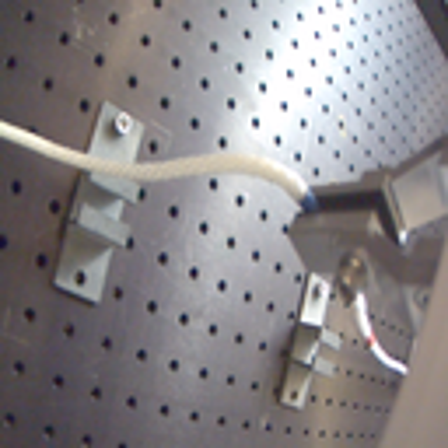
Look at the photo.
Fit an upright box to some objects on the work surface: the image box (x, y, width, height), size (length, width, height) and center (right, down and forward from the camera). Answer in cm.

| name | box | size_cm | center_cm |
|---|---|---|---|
| gray metal bracket | [280, 273, 60, 137] | [8.6, 3.4, 3.0] | [7.7, 7.7, 29.5] |

